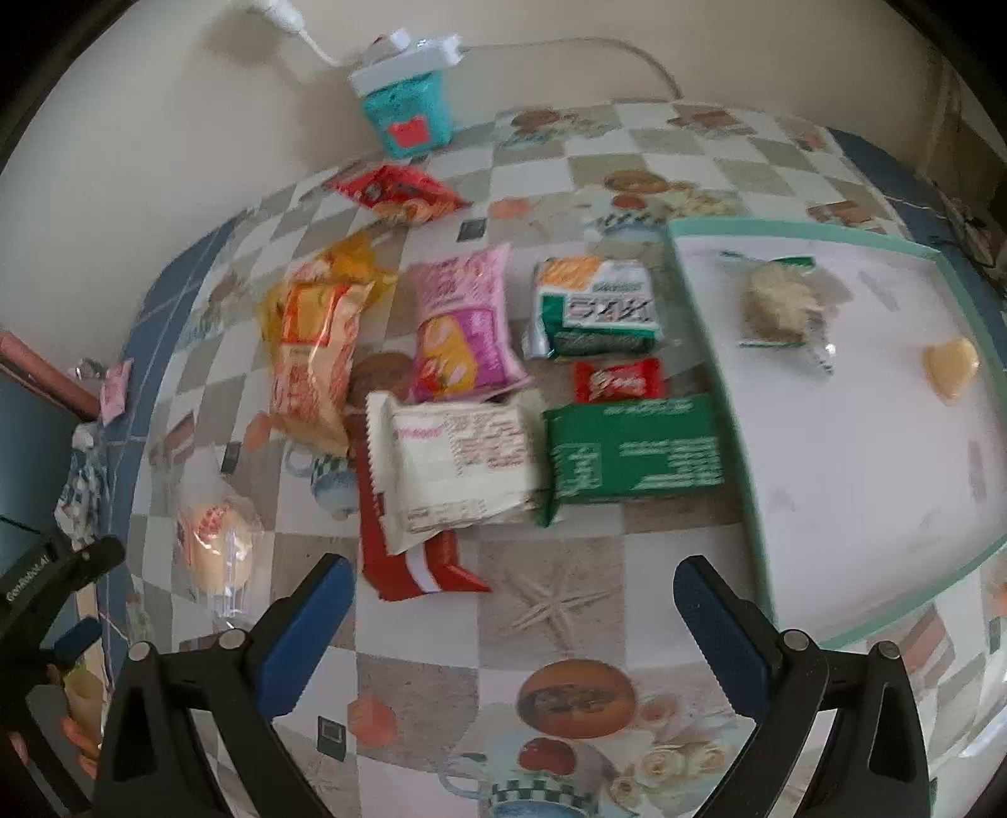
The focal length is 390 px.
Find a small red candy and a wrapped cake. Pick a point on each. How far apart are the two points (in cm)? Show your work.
Small red candy: pixel (620, 379), depth ≈ 17.1 cm
Wrapped cake: pixel (781, 302), depth ≈ 15.7 cm
Difference across the image ≈ 10.2 cm
Depth difference = 17.1 - 15.7 = 1.4 cm
Distance = sqrt(difference across the image^2 + depth difference^2) = sqrt(10.2^2 + 1.4^2) = 10.3 cm
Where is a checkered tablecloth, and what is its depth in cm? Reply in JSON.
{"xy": [566, 566], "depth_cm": 16.2}
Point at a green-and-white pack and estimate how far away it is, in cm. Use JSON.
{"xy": [598, 309], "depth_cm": 17.4}
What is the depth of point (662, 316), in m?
0.19
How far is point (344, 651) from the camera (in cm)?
16.6
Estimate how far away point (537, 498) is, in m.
0.16
